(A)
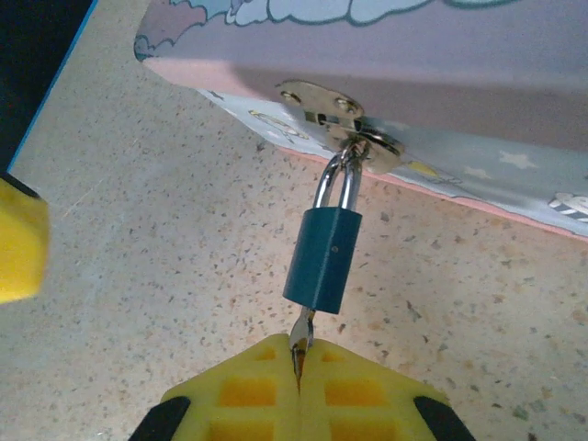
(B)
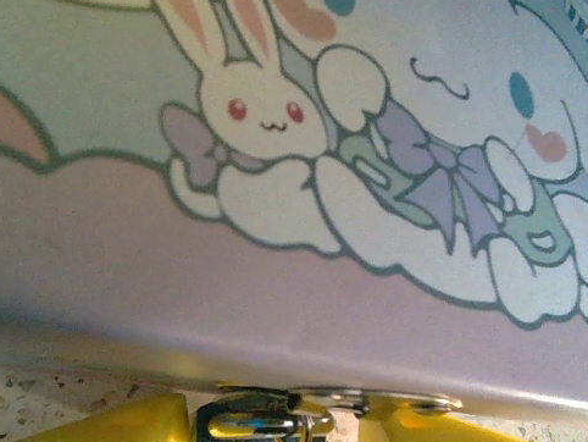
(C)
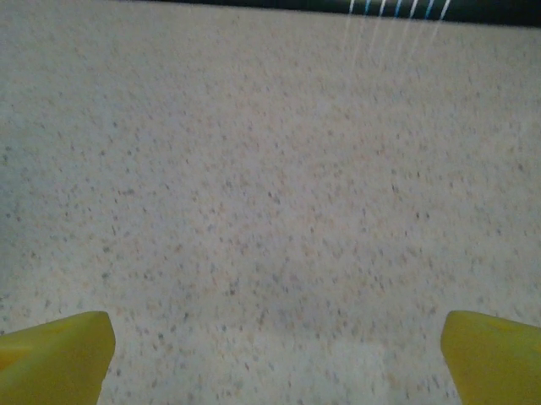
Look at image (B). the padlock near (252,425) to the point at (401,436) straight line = 2.5 cm
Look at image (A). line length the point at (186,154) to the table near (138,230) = 5.9 cm
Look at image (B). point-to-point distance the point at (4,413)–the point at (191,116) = 7.8 cm
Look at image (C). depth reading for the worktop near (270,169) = 24.2 cm
